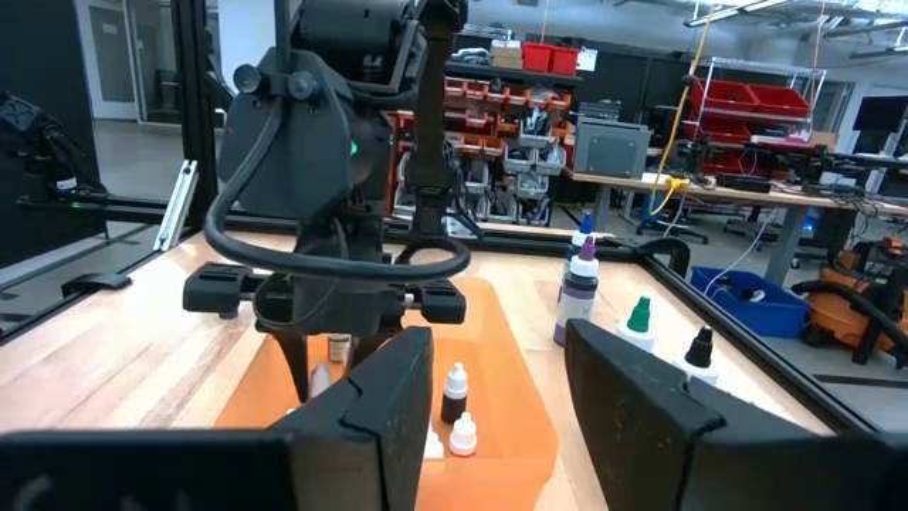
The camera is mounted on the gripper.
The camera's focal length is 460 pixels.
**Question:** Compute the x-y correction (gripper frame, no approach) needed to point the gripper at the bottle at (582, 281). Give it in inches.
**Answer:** right: 4.6 in / down: 5.2 in

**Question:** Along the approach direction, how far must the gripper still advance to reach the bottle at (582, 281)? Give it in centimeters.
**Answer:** 33.6 cm

